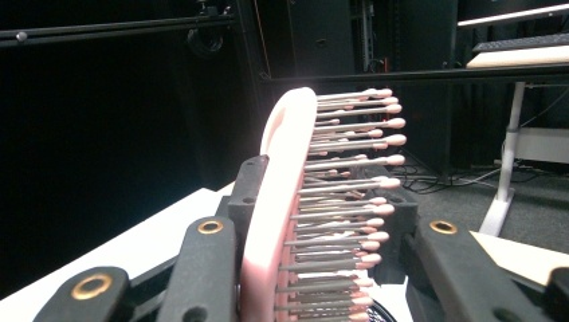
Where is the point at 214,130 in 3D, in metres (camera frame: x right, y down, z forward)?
(-0.330, -0.143, 1.379)

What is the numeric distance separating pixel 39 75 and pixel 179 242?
832mm

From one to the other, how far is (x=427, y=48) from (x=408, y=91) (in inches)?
13.62

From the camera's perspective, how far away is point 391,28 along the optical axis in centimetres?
169.3

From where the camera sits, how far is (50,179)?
941 millimetres

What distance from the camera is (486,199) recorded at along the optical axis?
58.09 inches

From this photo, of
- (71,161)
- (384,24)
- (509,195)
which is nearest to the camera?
(71,161)

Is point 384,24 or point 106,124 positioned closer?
point 106,124

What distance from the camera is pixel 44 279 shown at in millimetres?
386

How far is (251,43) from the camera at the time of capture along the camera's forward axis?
1303mm

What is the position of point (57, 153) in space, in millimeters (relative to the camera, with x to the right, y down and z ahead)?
(-739, -24, 944)

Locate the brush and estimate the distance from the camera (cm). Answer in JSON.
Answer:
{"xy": [286, 201], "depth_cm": 6.9}

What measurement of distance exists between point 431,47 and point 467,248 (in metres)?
1.565

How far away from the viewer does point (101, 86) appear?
1.005m

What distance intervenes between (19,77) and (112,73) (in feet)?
0.822

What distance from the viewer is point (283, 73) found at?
4.518 feet

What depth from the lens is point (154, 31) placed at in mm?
1037

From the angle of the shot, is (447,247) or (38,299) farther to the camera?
(38,299)
